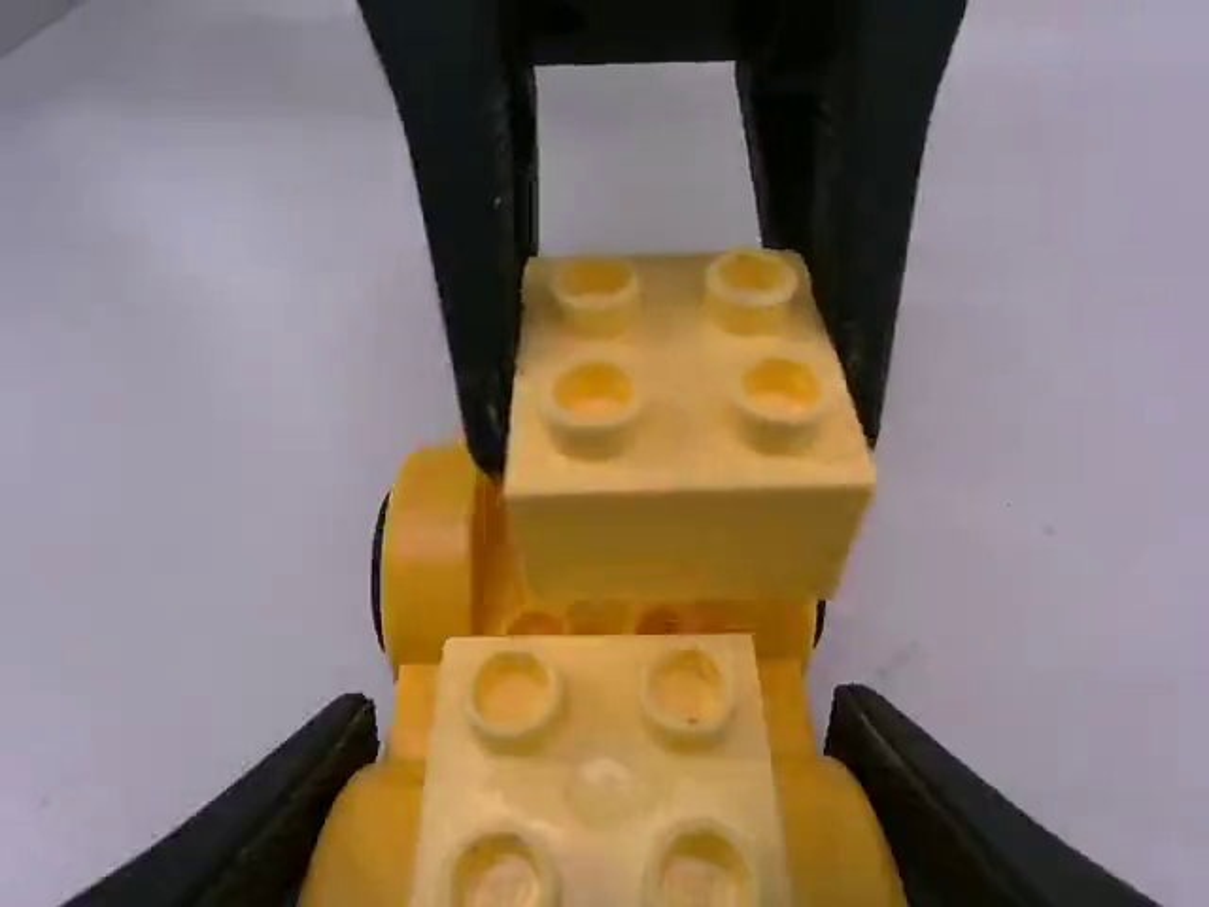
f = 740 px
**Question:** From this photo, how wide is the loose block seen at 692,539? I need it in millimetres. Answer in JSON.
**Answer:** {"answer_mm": 32}

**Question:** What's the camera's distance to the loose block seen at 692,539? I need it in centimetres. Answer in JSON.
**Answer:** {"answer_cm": 7.0}

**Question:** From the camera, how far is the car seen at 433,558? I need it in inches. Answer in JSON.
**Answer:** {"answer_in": 3.6}

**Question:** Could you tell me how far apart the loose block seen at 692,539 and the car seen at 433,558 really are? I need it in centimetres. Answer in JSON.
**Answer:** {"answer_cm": 3.6}

